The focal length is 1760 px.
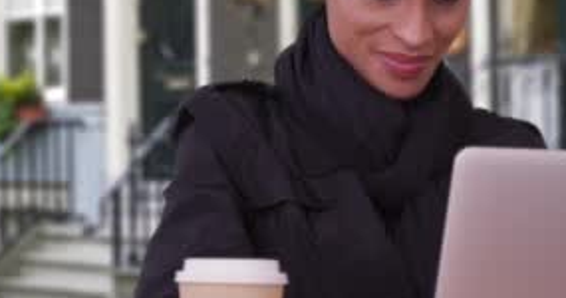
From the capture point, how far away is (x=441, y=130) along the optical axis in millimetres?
1814

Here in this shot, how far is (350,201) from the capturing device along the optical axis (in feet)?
5.76

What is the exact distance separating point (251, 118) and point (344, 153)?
10 cm

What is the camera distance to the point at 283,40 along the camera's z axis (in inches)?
286

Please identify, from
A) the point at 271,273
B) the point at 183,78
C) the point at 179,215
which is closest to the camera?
the point at 271,273

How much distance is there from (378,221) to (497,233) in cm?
42

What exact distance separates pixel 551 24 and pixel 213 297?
248 inches

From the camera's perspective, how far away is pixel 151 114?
7.47 metres

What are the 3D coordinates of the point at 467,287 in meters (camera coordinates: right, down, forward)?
(0.14, 0.11, 1.36)

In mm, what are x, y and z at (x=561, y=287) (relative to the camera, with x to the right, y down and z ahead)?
(217, 108, 1369)

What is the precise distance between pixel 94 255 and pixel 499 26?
2.04m

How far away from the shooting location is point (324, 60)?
5.92 ft

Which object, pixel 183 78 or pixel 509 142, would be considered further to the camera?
pixel 183 78

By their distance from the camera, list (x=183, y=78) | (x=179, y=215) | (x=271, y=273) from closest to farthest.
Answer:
(x=271, y=273), (x=179, y=215), (x=183, y=78)

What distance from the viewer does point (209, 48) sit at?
716cm

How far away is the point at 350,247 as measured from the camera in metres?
1.76

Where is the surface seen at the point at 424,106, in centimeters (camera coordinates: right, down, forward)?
(15, -4, 181)

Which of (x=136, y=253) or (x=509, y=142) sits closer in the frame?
(x=509, y=142)

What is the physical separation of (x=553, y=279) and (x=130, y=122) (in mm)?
6320

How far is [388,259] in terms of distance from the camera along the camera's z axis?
176 centimetres

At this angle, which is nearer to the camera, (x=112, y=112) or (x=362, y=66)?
(x=362, y=66)

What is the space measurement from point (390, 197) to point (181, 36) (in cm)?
601

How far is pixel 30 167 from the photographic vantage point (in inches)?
308
